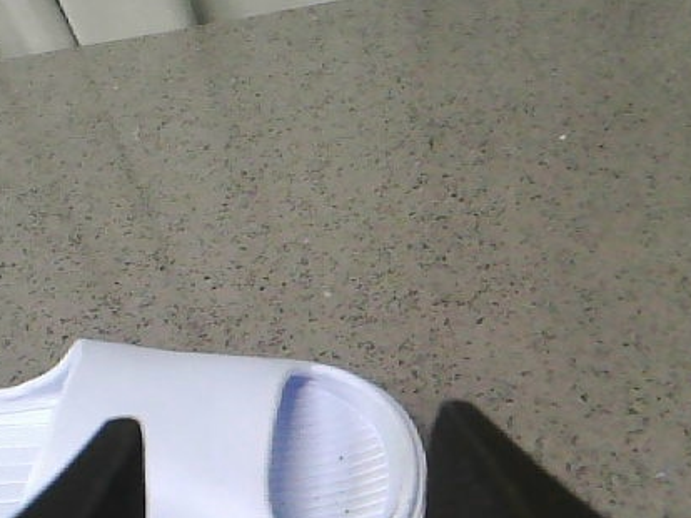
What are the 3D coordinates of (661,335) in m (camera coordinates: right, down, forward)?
(0.120, 0.029, 0.322)

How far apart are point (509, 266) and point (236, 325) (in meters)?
0.124

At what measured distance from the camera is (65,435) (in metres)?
0.263

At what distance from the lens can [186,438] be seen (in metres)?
0.268

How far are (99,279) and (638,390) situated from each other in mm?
255

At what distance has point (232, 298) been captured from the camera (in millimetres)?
382

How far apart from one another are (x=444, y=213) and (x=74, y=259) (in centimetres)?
19.5

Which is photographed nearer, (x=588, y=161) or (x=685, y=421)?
(x=685, y=421)

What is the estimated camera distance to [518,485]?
0.296 ft

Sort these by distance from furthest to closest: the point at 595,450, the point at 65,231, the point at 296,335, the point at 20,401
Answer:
the point at 65,231
the point at 296,335
the point at 20,401
the point at 595,450

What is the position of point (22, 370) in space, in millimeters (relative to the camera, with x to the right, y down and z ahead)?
(-150, 52, 372)

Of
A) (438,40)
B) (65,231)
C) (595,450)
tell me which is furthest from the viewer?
(438,40)

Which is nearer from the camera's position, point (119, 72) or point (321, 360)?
point (321, 360)

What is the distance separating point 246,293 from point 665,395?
0.595ft

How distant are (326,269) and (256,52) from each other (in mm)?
230

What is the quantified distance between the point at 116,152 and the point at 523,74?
0.246m

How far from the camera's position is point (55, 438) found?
0.859ft

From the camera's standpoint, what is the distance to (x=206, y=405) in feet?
0.916

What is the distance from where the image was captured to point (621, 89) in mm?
441

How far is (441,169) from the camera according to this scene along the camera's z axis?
422 millimetres

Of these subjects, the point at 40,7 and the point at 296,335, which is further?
the point at 40,7

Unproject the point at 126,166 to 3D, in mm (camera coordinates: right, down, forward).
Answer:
(-132, -56, 483)

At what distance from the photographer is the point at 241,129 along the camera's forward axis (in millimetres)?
487
